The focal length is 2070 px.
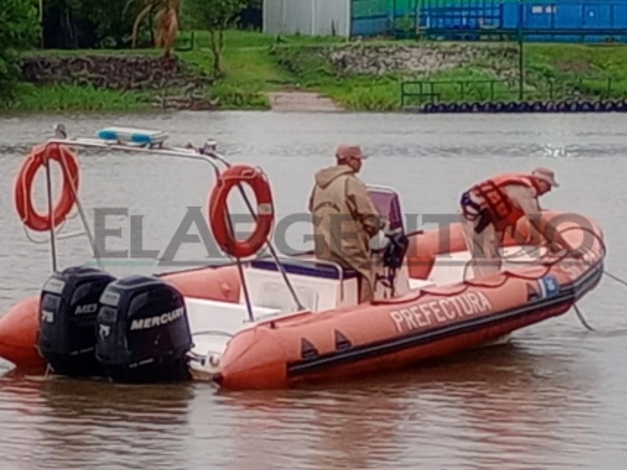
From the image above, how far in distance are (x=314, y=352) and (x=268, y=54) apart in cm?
5631

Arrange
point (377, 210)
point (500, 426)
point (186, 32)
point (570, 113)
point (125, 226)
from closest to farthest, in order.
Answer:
point (500, 426) < point (377, 210) < point (125, 226) < point (570, 113) < point (186, 32)

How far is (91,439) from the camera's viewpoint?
38.4 ft

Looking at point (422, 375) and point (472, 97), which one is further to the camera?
point (472, 97)

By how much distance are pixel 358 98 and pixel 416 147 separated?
19690 millimetres

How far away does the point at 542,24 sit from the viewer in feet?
230

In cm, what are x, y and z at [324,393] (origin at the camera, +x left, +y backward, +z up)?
(-7, -1307, -100)

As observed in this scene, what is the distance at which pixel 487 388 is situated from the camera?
13.6 m

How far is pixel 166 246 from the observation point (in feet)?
71.6

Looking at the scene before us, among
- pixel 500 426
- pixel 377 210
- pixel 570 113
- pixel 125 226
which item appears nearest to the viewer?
pixel 500 426

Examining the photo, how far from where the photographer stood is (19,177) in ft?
45.3

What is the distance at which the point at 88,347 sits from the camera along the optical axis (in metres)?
13.2

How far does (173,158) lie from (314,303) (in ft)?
76.1

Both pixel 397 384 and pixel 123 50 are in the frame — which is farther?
pixel 123 50

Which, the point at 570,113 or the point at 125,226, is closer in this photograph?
the point at 125,226

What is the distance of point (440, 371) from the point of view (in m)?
14.1

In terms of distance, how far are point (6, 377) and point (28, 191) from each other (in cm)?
126

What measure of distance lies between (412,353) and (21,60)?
52309 mm

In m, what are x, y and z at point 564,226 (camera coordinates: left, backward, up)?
(-1.96, -16.15, 0.07)

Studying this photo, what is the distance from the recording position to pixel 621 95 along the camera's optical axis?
6245cm

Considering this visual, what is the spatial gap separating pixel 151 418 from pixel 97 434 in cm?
49

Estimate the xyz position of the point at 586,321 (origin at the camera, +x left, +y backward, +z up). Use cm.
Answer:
(-221, -1672, -70)

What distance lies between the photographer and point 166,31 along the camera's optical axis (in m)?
66.3
